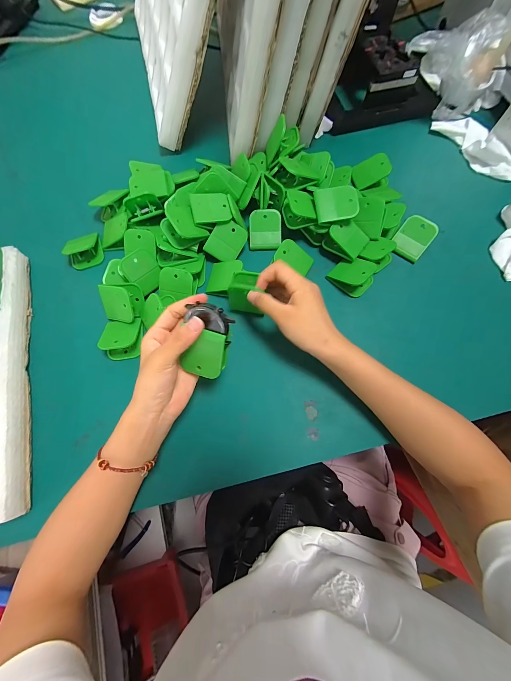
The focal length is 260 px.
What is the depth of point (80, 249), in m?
0.374
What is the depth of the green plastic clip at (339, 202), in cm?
35.7
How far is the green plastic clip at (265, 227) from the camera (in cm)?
39.3
